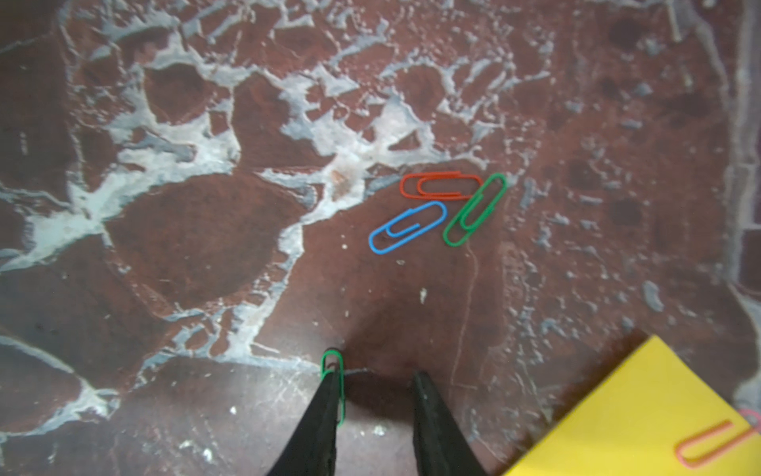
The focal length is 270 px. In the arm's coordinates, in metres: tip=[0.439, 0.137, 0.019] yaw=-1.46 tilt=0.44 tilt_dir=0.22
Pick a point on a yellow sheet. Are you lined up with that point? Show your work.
Yellow sheet: pixel (654, 405)
Spot straight below the gripper: (375, 380)
Error right in the picture ~ 0.093 m
Error up in the picture ~ -0.001 m
Picture right, in the arm's axes = (cos(yaw), sin(yaw)) = (cos(-1.46), sin(-1.46)) = (0.111, -0.994)
Picture up, in the arm's axes = (-sin(yaw), cos(yaw)) = (0.994, 0.111)
Move = error right * picture right + error up * picture up = 0.093 * (0.111, -0.994) + (-0.001) * (0.994, 0.111) = (0.009, -0.093) m
Target = tip + move = (0.439, 0.137) + (0.009, -0.093) = (0.448, 0.044) m
Distance to move = sqrt(0.009**2 + (-0.093)**2) = 0.093 m
Lined up (within 0.02 m)? 0.093 >= 0.02, so no
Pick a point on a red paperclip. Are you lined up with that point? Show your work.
Red paperclip: pixel (429, 175)
Spot straight below the gripper: (375, 380)
Error right in the picture ~ 0.019 m
Error up in the picture ~ 0.070 m
Picture right, in the arm's axes = (cos(yaw), sin(yaw)) = (cos(-1.46), sin(-1.46)) = (0.111, -0.994)
Picture up, in the arm's axes = (-sin(yaw), cos(yaw)) = (0.994, 0.111)
Move = error right * picture right + error up * picture up = 0.019 * (0.111, -0.994) + 0.070 * (0.994, 0.111) = (0.072, -0.011) m
Target = tip + move = (0.439, 0.137) + (0.072, -0.011) = (0.511, 0.126) m
Distance to move = sqrt(0.072**2 + (-0.011)**2) = 0.073 m
Lined up (within 0.02 m)? 0.073 >= 0.02, so no
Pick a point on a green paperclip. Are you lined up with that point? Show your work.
Green paperclip: pixel (477, 197)
Spot straight below the gripper: (375, 380)
Error right in the picture ~ 0.034 m
Error up in the picture ~ 0.063 m
Picture right, in the arm's axes = (cos(yaw), sin(yaw)) = (cos(-1.46), sin(-1.46)) = (0.111, -0.994)
Picture up, in the arm's axes = (-sin(yaw), cos(yaw)) = (0.994, 0.111)
Move = error right * picture right + error up * picture up = 0.034 * (0.111, -0.994) + 0.063 * (0.994, 0.111) = (0.066, -0.027) m
Target = tip + move = (0.439, 0.137) + (0.066, -0.027) = (0.505, 0.110) m
Distance to move = sqrt(0.066**2 + (-0.027)**2) = 0.071 m
Lined up (within 0.02 m)? 0.071 >= 0.02, so no
